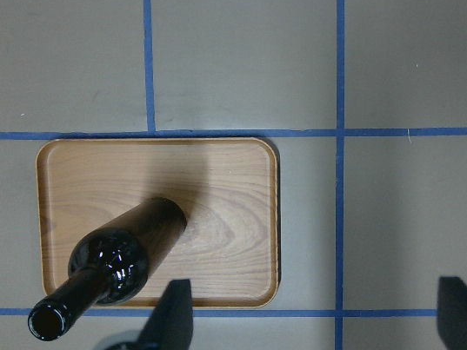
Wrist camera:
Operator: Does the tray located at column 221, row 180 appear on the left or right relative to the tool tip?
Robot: Left
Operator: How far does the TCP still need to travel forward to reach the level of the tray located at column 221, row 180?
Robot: 14.2 inches
